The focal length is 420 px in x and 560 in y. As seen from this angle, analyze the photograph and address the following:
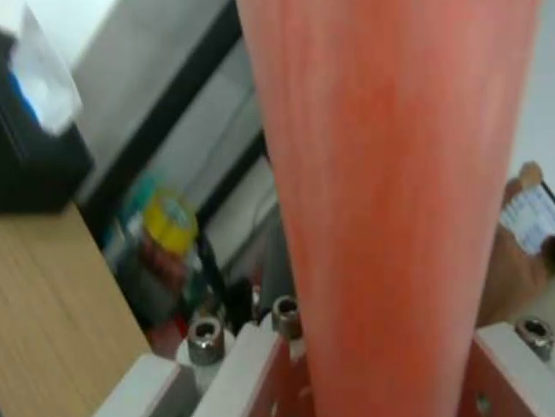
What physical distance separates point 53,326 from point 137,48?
0.41 meters

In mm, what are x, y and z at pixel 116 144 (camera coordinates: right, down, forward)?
(-348, -103, 925)

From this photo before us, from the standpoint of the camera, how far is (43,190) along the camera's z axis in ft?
2.04

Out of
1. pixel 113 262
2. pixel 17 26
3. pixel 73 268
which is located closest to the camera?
pixel 73 268

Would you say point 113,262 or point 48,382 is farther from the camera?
point 113,262

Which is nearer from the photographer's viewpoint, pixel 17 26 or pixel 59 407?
pixel 59 407

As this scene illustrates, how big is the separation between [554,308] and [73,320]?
0.84 metres

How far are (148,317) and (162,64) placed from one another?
0.42 metres

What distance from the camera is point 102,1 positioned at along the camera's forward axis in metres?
0.71

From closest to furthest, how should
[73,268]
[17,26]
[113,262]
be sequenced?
[73,268]
[17,26]
[113,262]

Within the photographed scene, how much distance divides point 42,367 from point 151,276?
17.02 inches

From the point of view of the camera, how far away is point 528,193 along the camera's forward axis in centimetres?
207.1

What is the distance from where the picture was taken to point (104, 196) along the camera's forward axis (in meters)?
0.85

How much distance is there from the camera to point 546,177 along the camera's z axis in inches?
90.57

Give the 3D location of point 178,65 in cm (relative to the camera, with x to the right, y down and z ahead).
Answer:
(-20.8, -22.6, 89.2)

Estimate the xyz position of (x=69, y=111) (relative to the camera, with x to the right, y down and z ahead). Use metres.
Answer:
(-0.292, -0.102, 0.604)

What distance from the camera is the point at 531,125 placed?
2.32m

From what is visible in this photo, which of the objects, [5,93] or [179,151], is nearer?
[5,93]

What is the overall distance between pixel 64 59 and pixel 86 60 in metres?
0.04

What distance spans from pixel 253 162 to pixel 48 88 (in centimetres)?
78.5

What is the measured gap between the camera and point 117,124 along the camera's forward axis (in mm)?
887

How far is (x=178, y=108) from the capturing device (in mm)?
834

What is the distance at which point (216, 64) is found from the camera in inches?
31.82
